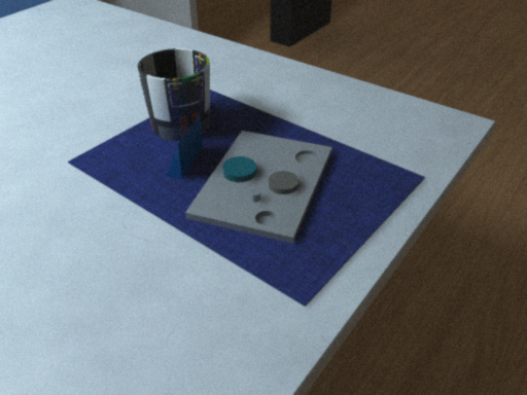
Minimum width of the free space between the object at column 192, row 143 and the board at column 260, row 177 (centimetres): 3.7 cm
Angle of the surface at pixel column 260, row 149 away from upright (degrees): 90 deg
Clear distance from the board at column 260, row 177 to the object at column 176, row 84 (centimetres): 5.2 cm
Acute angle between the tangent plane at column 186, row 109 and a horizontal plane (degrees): 86 deg
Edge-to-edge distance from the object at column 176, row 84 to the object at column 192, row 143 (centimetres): 1.2 cm
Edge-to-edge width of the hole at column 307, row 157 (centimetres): 3.3 cm
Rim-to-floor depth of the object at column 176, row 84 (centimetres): 9.4 cm
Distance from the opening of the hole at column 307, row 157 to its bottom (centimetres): 0.5 cm
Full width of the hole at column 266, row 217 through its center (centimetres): 2.5 cm
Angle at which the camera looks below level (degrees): 39 deg
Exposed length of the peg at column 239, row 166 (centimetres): 0.9 cm
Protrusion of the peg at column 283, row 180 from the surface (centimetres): 0.8 cm
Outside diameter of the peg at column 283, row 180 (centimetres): 3.7 cm
